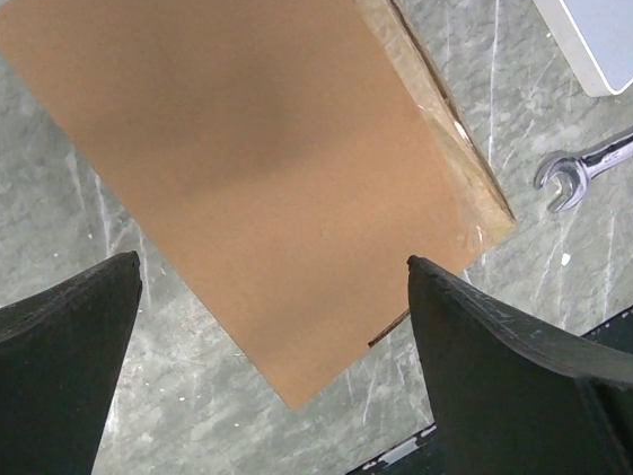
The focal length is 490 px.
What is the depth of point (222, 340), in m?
0.332
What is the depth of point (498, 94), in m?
0.369
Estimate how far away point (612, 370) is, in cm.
6.5
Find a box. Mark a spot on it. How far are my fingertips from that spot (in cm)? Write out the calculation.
Where the fingertips would meet: pixel (272, 264), depth ~ 14.9 cm
Box: pixel (192, 46), depth ~ 24.4 cm
Forward = object depth - fingertip depth = 24.4 - 14.9 = 9.5 cm
Right of the fingertips ~ -4.4 cm
Down from the fingertips ~ -9.8 cm
Straight-line distance = sqrt(forward**2 + right**2 + down**2) = sqrt(9.5**2 + (-4.4)**2 + (-9.8)**2) = 14.3 cm
